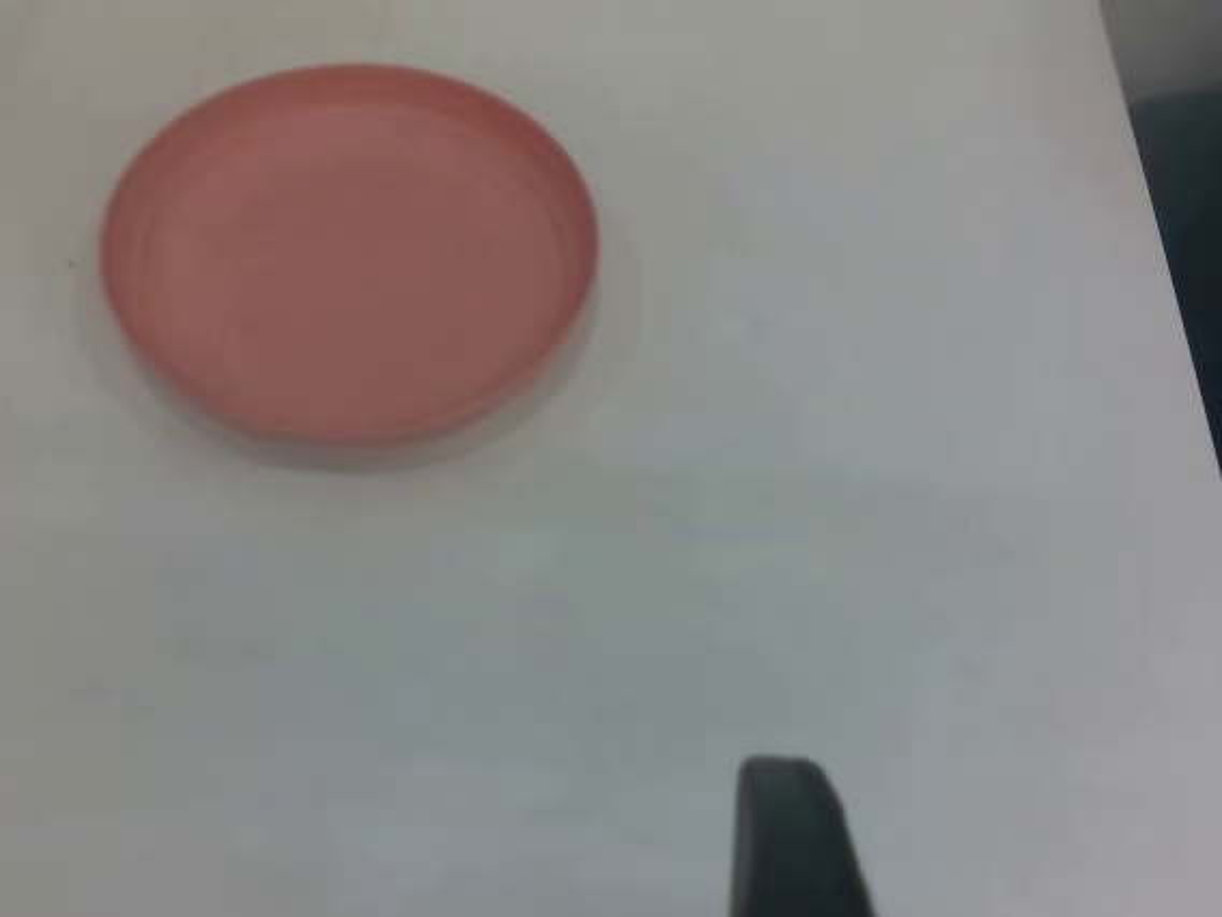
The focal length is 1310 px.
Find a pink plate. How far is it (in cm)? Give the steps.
Pixel: (351, 252)
Edge pixels: (100, 256), (597, 256)
Apparent size = 597 - 100 = 497 px
Actual size ≈ 20.3 cm
Distance = focal length * actual size / apparent size = 1310 * 20.3 / 497 = 53.5 cm
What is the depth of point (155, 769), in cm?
44.0
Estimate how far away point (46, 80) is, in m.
0.61
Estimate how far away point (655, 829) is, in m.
0.44
